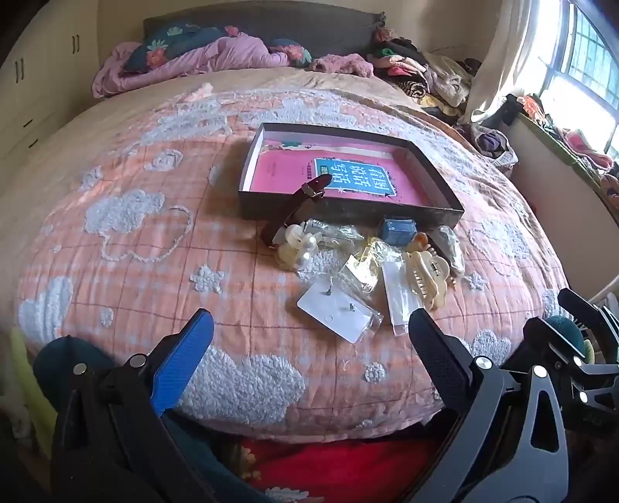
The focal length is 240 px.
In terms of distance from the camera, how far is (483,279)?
0.26m

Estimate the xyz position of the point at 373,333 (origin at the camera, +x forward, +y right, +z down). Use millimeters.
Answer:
(209, 61, 81)

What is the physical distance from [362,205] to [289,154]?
186 millimetres

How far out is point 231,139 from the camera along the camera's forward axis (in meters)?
0.40

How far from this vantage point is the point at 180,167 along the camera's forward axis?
338mm

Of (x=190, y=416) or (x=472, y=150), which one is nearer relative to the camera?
(x=190, y=416)

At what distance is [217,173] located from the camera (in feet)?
1.08

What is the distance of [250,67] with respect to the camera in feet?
3.72

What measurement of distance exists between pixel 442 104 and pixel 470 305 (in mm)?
1770

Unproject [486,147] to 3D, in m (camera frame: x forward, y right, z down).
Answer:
(1.142, 1.165, -0.650)

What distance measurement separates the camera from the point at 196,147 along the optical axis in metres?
0.37

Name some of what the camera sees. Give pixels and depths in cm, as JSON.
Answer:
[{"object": "brown watch strap", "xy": [295, 203], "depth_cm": 22.6}, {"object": "pearl clip", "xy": [295, 247], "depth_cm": 23.3}, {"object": "shallow dark box", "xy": [348, 215], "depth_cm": 27.8}, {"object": "blue box", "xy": [396, 230], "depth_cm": 26.4}, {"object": "white earring card", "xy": [332, 311], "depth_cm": 21.0}]

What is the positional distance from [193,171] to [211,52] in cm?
131.1

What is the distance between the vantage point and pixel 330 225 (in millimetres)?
263

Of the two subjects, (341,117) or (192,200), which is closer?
(192,200)

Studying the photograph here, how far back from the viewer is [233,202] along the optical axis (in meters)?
0.29

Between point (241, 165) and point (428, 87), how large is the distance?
171.1cm
